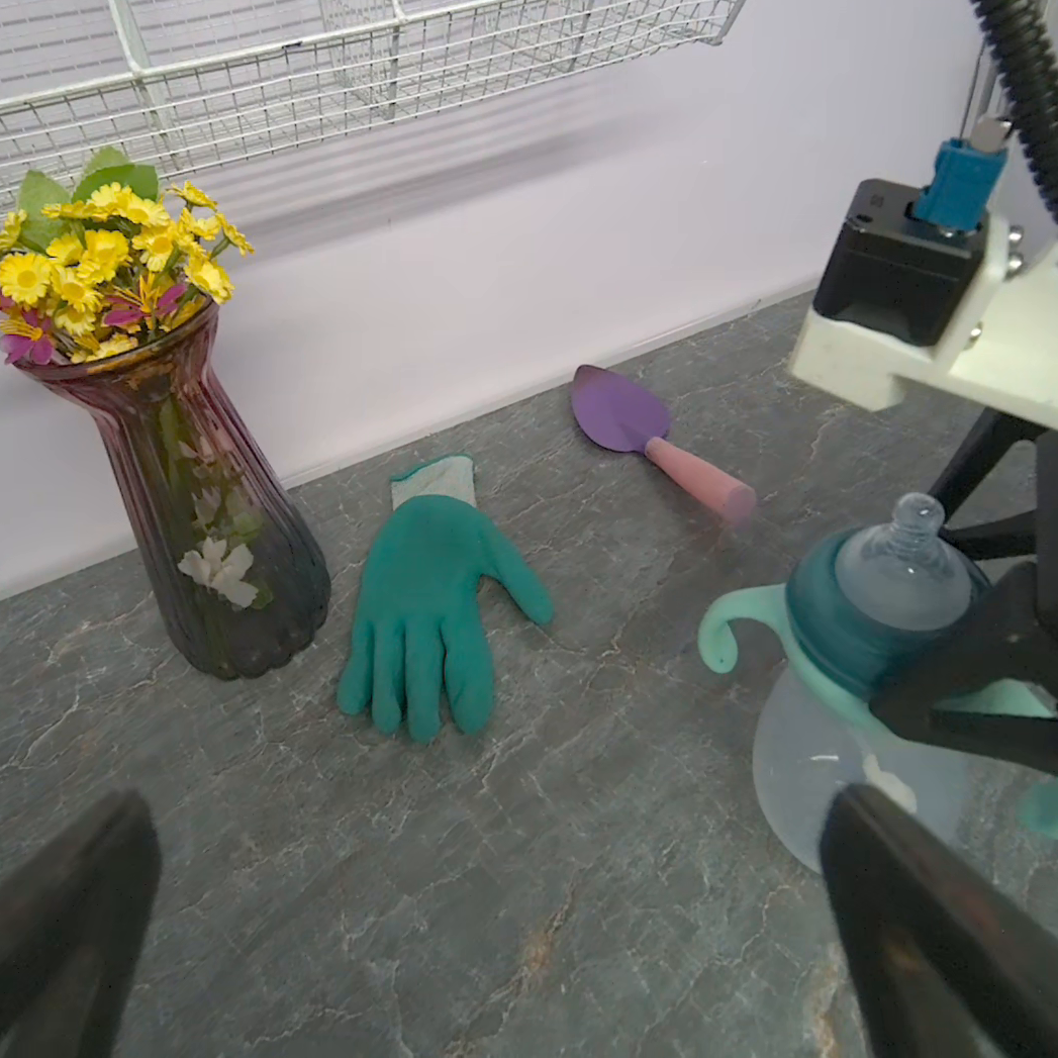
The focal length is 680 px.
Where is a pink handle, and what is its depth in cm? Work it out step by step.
Location: (718, 491)
Opposite edges: (644, 449), (752, 512)
Span in pixels = sqrt((752 - 644)^2 + (512 - 449)^2) = 125 px
True span: about 8.8 cm
Distance = focal length * true span / span in pixels = 680 * 8.8 / 125 = 47.9 cm
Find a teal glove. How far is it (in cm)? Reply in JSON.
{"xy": [442, 546], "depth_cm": 46.1}
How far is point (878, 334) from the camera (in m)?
0.184
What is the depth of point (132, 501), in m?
0.361
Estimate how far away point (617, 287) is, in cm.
63.7
